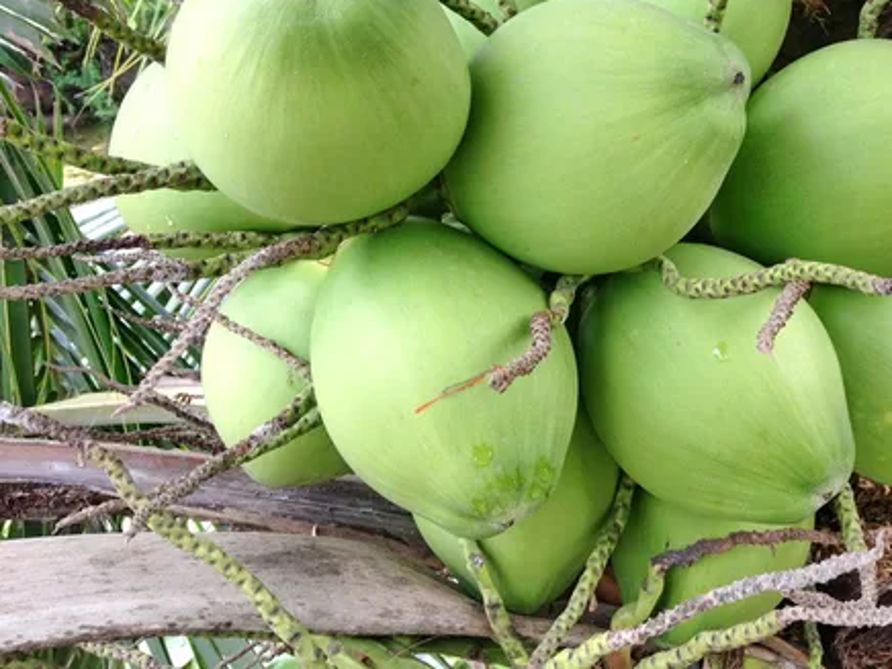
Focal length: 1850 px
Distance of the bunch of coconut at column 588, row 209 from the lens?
1184mm
